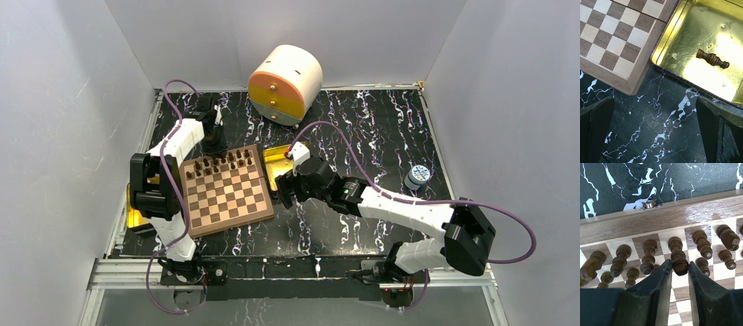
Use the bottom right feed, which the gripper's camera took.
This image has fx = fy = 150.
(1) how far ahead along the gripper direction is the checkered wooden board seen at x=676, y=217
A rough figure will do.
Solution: 4 centimeters
